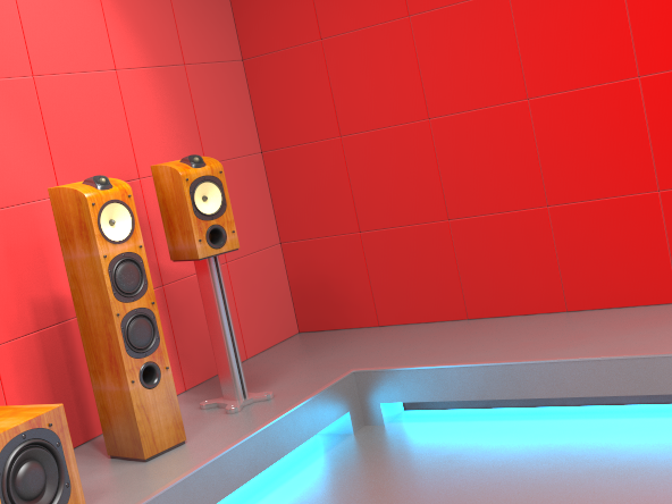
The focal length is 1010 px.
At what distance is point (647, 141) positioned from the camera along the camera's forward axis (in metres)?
4.38

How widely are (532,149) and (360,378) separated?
1316 millimetres

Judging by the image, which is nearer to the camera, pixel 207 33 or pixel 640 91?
pixel 640 91

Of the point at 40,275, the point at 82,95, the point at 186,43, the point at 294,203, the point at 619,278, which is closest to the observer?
the point at 40,275

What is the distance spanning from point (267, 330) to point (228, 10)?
1694mm

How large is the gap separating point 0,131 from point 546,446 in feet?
7.87

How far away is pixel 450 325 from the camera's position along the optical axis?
4933 millimetres

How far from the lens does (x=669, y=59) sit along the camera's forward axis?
4.26 m

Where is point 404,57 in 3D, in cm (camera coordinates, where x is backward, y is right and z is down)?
(-485, 33, -94)

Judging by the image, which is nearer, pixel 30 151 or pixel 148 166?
pixel 30 151

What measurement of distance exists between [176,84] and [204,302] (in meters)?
1.21

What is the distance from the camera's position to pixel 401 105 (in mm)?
4914

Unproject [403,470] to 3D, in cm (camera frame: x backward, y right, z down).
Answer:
(-379, 25, 81)

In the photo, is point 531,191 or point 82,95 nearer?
point 82,95

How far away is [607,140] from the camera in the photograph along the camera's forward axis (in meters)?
4.46

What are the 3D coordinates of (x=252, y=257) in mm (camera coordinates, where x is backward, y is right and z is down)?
(-5201, -432, 26)

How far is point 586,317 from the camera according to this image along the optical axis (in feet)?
14.9

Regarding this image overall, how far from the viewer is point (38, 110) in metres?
4.05

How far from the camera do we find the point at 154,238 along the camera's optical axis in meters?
4.57

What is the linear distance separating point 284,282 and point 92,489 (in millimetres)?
2147

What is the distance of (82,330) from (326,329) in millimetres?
1897

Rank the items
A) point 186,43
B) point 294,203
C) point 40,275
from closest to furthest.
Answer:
point 40,275 < point 186,43 < point 294,203

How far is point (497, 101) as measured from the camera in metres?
4.67
